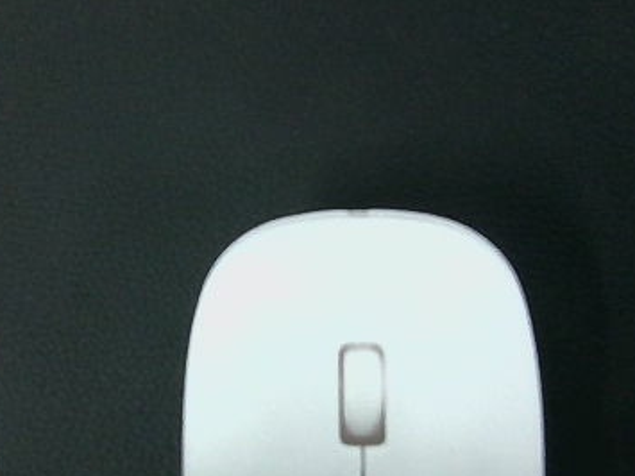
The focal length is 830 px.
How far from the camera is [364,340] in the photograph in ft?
0.436

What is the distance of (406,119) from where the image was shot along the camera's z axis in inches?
6.51

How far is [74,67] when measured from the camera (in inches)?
6.63

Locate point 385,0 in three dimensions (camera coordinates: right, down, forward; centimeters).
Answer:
(1.3, -4.6, 16.6)

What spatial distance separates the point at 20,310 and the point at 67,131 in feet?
0.124

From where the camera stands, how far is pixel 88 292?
168 mm

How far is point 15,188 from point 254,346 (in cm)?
6.8

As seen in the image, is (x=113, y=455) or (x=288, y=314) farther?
(x=113, y=455)

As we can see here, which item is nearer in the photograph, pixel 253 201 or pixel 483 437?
pixel 483 437

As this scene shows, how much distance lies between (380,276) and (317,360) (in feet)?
0.056

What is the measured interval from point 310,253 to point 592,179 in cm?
6.3

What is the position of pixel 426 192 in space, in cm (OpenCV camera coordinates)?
(2.1, -0.9, 16.5)

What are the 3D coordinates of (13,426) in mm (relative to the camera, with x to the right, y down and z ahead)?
(-63, 39, 168)

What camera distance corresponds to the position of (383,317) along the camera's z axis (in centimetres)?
13.4

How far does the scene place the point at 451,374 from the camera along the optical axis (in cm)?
13.3

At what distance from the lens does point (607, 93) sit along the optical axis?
16.5 cm

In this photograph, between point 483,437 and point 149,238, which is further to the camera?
point 149,238

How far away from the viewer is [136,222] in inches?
6.59

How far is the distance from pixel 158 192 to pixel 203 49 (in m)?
0.030

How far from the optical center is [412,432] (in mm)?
132
